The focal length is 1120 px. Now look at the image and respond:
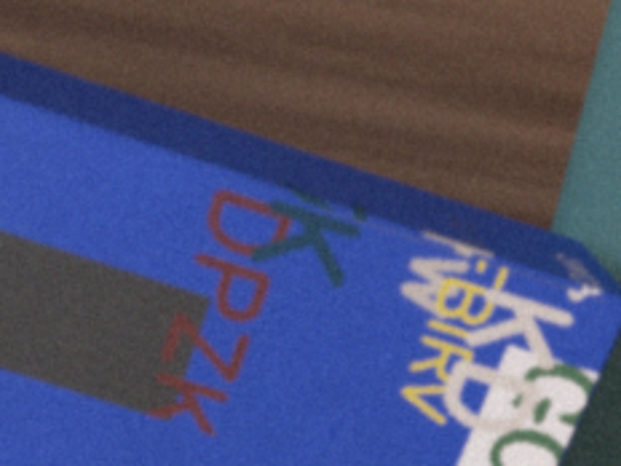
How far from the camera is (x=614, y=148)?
0.165 meters

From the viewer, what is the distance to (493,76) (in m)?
0.161

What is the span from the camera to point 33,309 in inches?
5.49

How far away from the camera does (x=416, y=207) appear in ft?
0.496

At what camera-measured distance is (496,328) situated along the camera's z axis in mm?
141

